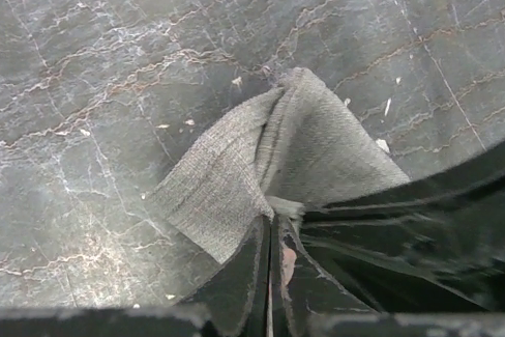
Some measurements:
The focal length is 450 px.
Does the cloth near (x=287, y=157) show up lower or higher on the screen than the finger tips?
higher
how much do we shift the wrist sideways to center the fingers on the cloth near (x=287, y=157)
0.6 cm right
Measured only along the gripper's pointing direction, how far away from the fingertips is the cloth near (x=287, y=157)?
3.3 cm
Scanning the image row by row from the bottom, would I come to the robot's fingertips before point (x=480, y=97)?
yes
